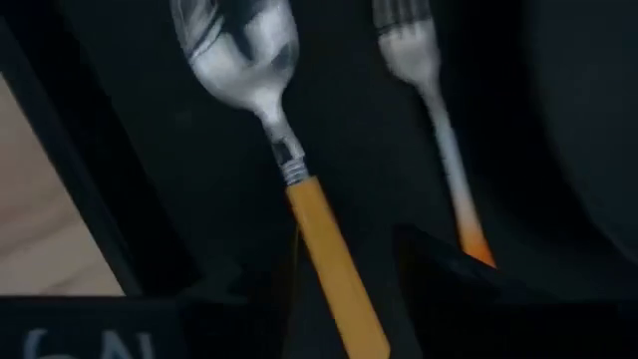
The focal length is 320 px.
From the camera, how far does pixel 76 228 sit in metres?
0.124

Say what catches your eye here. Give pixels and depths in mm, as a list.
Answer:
- fork (429,91): 138 mm
- spoon (300,189): 123 mm

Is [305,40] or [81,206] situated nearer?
[81,206]

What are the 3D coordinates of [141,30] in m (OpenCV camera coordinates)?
(-0.070, -0.059, 0.123)

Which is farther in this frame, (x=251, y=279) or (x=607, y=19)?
(x=607, y=19)

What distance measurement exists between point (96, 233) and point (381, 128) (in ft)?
0.383

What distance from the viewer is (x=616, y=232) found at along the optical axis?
0.157m

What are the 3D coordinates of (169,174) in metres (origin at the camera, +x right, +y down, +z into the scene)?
(-0.061, -0.004, 0.130)

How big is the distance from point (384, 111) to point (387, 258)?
6.5cm

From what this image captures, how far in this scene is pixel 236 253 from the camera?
0.445ft

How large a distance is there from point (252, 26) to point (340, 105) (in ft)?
0.151

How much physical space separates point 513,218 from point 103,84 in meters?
0.184

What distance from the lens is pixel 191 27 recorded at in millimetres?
119

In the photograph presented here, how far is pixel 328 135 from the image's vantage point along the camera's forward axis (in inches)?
5.37

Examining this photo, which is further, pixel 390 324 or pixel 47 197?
pixel 390 324

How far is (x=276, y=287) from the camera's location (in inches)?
2.90

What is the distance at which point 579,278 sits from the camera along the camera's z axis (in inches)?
6.26

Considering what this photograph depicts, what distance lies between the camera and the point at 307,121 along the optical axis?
0.134 m
